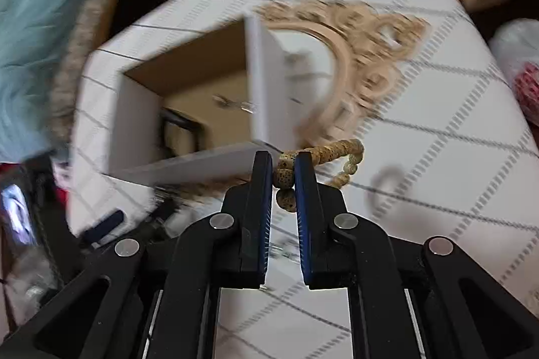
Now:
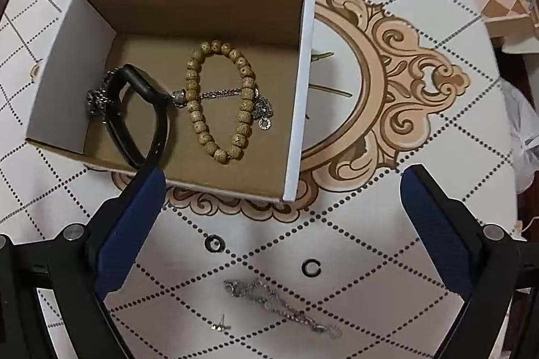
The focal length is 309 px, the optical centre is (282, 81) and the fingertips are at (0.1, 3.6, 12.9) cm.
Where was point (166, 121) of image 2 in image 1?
[200, 139]
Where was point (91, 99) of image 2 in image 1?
[151, 143]
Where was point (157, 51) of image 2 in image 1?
[188, 98]
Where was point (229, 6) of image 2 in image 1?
[214, 48]
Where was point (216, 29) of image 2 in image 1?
[219, 67]
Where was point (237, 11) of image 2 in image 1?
[220, 50]
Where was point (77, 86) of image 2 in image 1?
[141, 138]
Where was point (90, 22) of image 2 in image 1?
[137, 91]
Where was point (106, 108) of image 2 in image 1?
[160, 144]
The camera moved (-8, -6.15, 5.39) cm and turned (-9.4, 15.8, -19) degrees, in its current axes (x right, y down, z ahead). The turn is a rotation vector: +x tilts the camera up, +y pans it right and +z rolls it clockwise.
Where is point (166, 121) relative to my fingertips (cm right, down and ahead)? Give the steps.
In image 1: (200, 139)
Lens distortion: small
Without the rotation = (200, 139) rotated by (9.4, -15.8, 19) degrees = (94, 44)
Shift in y = 44 - 121 = -77 px
Pixels from centre = 44 - 81 = -37 px
Depth = (focal length * move down - pixels from centre * move ahead) / shift = (309 * (-6.15) - (-37) * 5.39) / (-77) = (-1900.35 - (-199.43)) / (-77) = -1700.92 / (-77) = 22.1 cm
Right of the camera ≈ -8.7 cm
Down from the camera ≈ 3.0 cm
Offset = (right, down, depth) - fingertips = (-8.7, 3.0, 22.1) - (0.1, 3.6, 12.9) = (-8.8, -0.6, 9.2) cm
Between the fingers? no
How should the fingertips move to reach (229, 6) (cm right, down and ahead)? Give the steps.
In image 1: (214, 48)
Lens distortion: small
Without the rotation = (214, 48) rotated by (9.4, -15.8, 19) degrees = (139, -49)
Shift in x = 139 - 229 = -90 px
Pixels from centre = 139 - 282 = -143 px
Depth = (focal length * move right - pixels from centre * move ahead) / shift = (309 * (-8) - (-143) * 5.39) / (-90) = (-2472 - (-770.77)) / (-90) = -1701.23 / (-90) = 18.9 cm
Right of the camera = (x - centre x) * depth / focal length = (229 - 282) * 18.9 / 309 = -3.2 cm
Down from the camera = (y - centre y) * depth / focal length = (6 - 81) * 18.9 / 309 = -4.6 cm
Offset = (right, down, depth) - fingertips = (-3.2, -4.6, 18.9) - (0.1, 3.6, 12.9) = (-3.3, -8.2, 6.0) cm
Between the fingers? no
